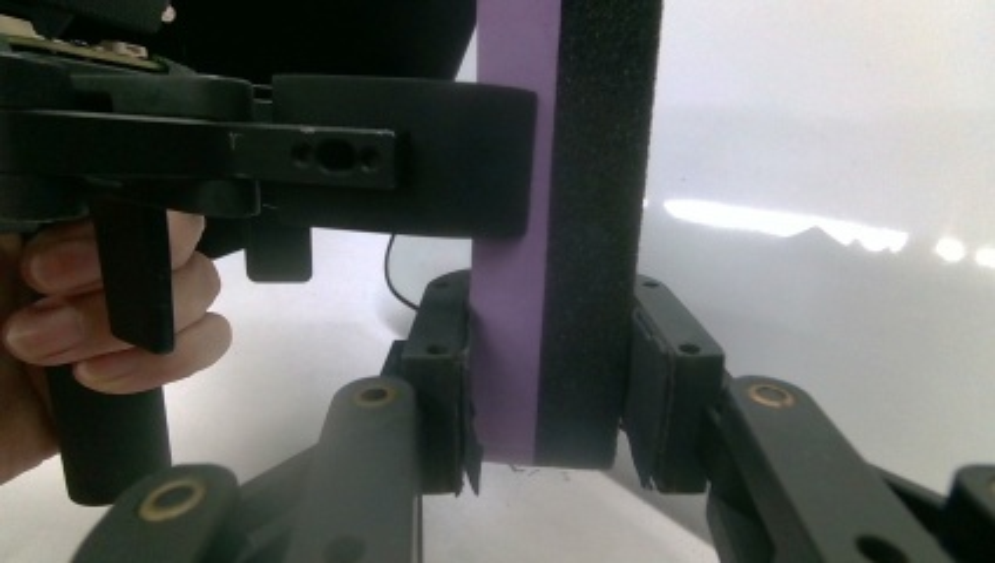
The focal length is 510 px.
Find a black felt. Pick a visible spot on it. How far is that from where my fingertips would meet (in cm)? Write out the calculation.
Where the fingertips would meet: pixel (537, 310), depth: about 11.2 cm
Black felt: pixel (608, 29), depth: about 6.8 cm
Ahead = object depth - fingertip depth = 6.8 - 11.2 = -4.4 cm
Right of the fingertips: about 0.6 cm
Down from the fingertips: about -4.0 cm
Straight-line distance = sqrt(ahead^2 + right^2 + down^2) = sqrt((-4.4)^2 + 0.6^2 + (-4.0)^2) = 6.0 cm
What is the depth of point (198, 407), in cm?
28.7
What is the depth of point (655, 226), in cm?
20.8
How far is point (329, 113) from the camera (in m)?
0.078
